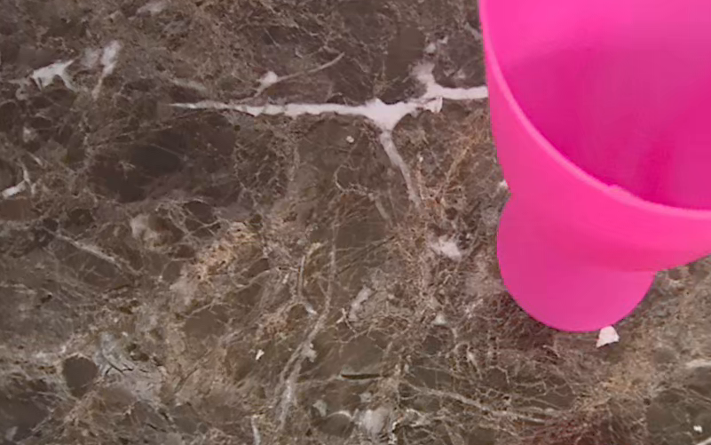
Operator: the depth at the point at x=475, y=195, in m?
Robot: Somewhere near 0.279 m.
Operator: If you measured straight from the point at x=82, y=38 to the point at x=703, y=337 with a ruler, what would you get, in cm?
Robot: Looks like 32.3 cm.
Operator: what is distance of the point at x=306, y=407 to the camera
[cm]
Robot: Close to 27.1 cm.
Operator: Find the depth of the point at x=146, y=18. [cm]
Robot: About 33.9 cm.
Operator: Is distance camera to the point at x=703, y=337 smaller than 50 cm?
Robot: yes
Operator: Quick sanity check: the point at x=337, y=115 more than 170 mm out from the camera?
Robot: yes
